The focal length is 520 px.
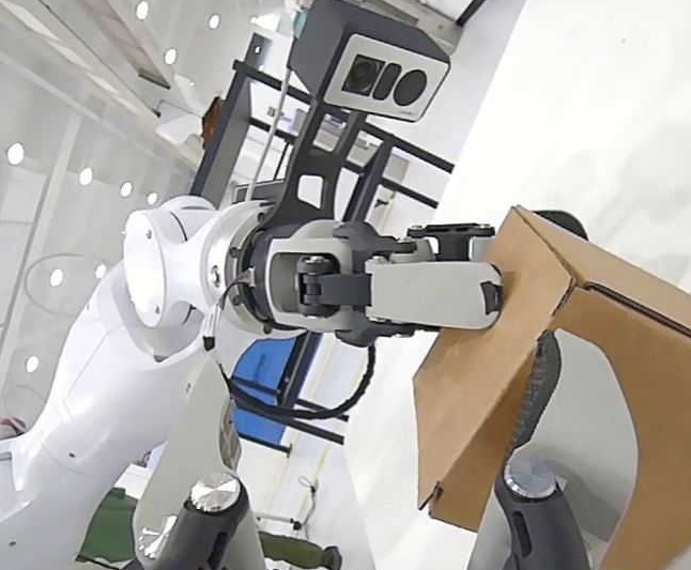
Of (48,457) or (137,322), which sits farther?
(48,457)

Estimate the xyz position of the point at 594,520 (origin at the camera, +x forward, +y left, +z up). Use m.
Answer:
(0.083, -0.044, -0.042)

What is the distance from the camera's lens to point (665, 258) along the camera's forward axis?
8.31 inches

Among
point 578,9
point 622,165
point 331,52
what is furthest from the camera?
point 578,9

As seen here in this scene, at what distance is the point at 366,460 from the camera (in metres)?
0.505

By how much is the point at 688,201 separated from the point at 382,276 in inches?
5.63

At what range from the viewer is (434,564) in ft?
0.946

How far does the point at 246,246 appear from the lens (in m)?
0.271

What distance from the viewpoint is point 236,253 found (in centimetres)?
27.6

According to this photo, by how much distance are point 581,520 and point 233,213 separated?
250 mm

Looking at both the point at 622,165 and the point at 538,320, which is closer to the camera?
the point at 538,320

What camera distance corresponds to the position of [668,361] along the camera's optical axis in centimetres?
12.0

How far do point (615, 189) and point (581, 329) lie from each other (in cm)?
18.5

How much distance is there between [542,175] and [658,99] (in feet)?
0.367

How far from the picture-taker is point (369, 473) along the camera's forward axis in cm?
47.5

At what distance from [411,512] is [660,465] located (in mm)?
252

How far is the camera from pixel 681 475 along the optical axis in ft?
0.432

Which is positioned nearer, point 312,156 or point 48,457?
point 312,156

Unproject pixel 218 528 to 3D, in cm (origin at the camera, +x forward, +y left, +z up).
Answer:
(7.9, 2.1, -3.9)

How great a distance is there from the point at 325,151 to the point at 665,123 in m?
0.175

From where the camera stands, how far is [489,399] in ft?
0.448

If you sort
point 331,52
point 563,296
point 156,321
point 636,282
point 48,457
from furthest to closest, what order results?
point 48,457
point 156,321
point 331,52
point 636,282
point 563,296

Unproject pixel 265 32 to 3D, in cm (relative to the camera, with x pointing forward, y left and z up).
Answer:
(498.5, 74.1, 224.5)
